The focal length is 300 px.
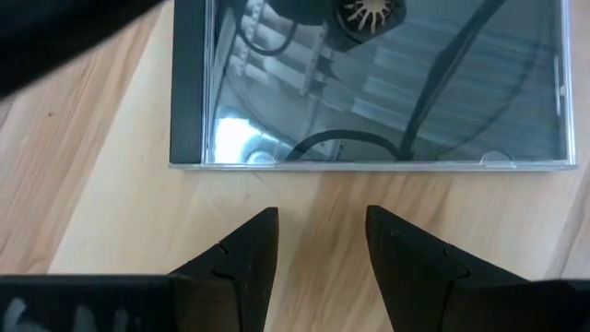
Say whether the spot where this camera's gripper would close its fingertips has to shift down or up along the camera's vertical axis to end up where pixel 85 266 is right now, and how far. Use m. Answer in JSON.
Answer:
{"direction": "down", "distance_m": 0.022}

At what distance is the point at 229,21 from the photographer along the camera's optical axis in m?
0.125

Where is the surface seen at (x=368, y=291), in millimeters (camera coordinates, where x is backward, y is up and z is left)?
(-119, -49, -28)

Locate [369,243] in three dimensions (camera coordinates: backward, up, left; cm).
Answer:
(-10.0, -2.5, -2.4)

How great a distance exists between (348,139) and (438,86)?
4.2 cm

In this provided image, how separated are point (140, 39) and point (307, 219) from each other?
10.5 centimetres

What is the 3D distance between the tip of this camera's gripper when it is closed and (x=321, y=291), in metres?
0.032

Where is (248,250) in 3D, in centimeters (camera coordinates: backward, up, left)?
(-7.1, -1.9, 1.2)

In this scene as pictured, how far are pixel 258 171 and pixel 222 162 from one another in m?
0.015

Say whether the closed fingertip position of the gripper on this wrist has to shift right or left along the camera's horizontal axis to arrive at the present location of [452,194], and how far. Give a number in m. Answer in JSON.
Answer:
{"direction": "right", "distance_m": 0.052}

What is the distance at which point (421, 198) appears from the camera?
12.0cm

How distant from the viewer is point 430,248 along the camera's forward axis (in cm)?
7.2

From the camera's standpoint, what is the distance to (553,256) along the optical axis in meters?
0.116

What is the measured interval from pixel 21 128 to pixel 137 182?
5.8 centimetres

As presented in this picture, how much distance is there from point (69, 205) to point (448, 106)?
0.164 metres

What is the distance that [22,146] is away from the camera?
128 mm

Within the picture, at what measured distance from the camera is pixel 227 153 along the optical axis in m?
0.122

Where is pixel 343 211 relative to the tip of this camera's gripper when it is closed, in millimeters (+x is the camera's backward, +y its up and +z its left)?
(-11, 2, -8)

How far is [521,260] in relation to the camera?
0.117 meters

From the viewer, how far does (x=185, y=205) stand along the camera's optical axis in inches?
4.88

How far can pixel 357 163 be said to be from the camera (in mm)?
120

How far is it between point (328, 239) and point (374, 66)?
7.3 cm
